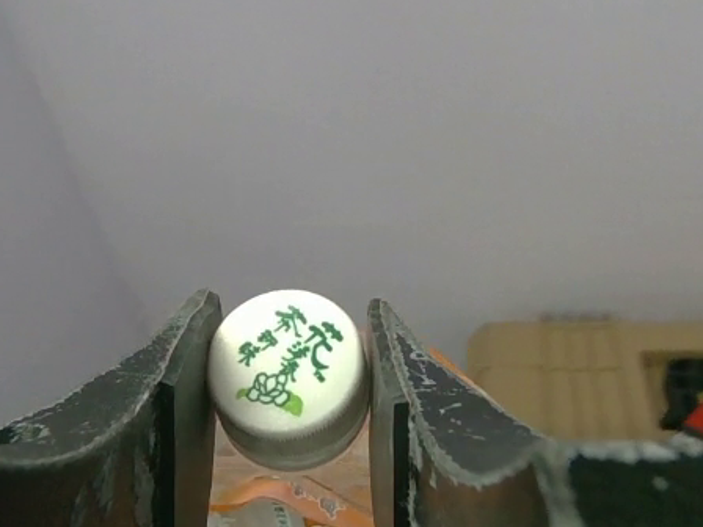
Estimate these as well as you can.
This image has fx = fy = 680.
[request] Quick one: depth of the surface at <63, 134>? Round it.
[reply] approx. 57 cm
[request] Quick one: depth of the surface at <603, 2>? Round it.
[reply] approx. 45 cm
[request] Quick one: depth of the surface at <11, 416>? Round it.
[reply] approx. 51 cm
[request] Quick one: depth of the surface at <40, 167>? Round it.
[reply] approx. 54 cm
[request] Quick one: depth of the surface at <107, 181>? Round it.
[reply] approx. 61 cm
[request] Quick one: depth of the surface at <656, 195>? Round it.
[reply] approx. 53 cm
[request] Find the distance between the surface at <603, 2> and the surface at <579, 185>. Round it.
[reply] approx. 14 cm
